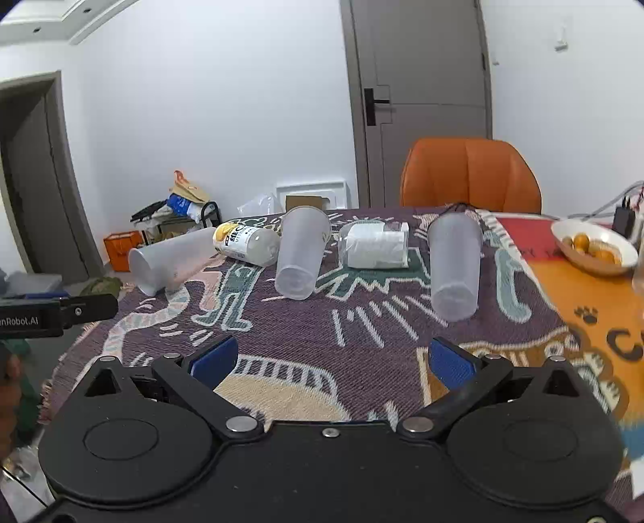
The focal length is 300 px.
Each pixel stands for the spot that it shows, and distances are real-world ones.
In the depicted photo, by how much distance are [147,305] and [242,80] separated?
173.0cm

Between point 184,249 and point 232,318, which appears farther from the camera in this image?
point 184,249

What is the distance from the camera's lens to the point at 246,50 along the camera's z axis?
58.35 inches

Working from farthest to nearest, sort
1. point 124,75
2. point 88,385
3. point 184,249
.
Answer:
1. point 124,75
2. point 184,249
3. point 88,385

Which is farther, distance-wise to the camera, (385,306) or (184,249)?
(184,249)

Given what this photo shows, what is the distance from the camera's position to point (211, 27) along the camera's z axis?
1391 mm

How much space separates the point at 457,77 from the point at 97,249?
3.248 meters

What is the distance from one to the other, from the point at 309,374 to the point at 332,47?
5.993 feet

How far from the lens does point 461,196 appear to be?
0.875m

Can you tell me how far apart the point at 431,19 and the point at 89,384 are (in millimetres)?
2041

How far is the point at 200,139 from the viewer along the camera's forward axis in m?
1.793

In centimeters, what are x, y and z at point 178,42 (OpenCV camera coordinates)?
(-104.5, -155.2, 143.7)

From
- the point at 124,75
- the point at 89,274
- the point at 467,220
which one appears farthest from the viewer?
the point at 89,274

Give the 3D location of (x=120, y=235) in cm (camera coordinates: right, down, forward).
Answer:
(-177.9, -27.4, 209.7)

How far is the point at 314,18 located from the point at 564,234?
1.783 m

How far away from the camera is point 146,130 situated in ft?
5.762

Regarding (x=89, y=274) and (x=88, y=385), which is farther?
(x=89, y=274)

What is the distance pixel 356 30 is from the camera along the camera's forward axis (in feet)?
4.466

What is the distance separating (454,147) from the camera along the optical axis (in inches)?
33.82

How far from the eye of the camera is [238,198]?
198.1cm

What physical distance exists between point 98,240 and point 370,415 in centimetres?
302.9

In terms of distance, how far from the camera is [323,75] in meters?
1.538

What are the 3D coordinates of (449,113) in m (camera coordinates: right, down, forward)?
(0.714, -0.927, 1.536)
